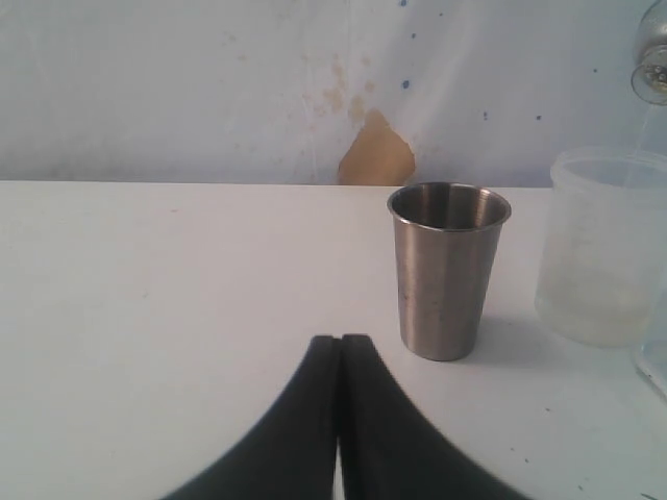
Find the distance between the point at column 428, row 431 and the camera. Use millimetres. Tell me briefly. Measured from the camera, the point at column 428, row 431 is 78 mm away.
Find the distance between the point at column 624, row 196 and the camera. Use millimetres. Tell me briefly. Measured from the camera, the point at column 624, row 196 is 351 mm away.
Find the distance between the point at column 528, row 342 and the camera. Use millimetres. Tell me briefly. Measured from the camera, the point at column 528, row 342 is 424 mm away.
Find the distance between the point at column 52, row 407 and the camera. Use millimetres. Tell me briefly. Measured from the camera, the point at column 52, row 407 is 359 mm away.
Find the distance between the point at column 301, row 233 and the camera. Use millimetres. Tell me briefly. Measured from the camera, the point at column 301, row 233 is 600 mm away.
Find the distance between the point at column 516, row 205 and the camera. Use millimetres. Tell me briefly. Measured from the camera, the point at column 516, row 205 is 681 mm away.
